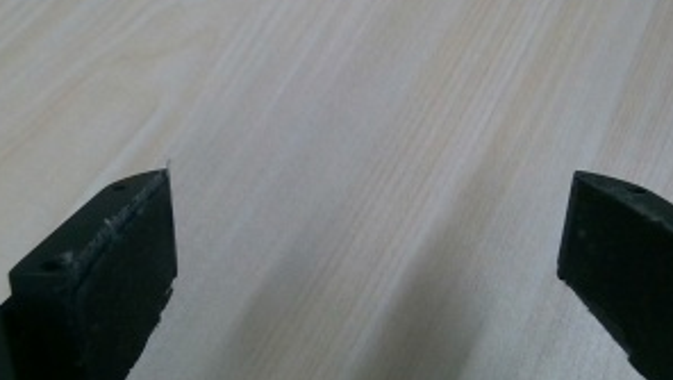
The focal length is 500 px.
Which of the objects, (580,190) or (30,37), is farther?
(30,37)

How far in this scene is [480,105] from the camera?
6.09 inches

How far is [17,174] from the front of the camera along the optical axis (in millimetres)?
146

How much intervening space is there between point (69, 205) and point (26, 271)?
89 millimetres

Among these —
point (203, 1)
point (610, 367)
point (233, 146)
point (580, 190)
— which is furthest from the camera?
point (203, 1)

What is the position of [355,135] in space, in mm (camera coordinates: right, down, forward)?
(6, -17, 151)

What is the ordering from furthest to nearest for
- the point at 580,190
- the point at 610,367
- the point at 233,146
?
the point at 233,146 > the point at 610,367 > the point at 580,190

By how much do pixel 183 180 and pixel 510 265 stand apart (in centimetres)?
9.6

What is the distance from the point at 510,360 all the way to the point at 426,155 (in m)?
0.060

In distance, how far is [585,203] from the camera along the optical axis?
0.090 meters

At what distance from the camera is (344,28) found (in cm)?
16.6

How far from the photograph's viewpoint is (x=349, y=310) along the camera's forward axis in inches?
5.20

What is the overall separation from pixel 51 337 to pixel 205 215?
0.256 ft

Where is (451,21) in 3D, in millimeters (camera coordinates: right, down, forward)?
(39, -58, 167)

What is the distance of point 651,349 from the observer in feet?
0.255

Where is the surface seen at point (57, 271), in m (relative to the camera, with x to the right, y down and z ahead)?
(-0.036, 0.011, 0.063)

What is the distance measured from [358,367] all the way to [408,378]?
0.013 m

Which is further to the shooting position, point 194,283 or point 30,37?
point 30,37

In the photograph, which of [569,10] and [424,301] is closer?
[424,301]

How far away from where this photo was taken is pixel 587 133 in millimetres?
151

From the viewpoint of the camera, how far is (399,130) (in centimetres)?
15.1

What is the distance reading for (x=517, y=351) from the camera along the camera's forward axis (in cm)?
12.9

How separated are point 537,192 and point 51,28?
6.66 inches
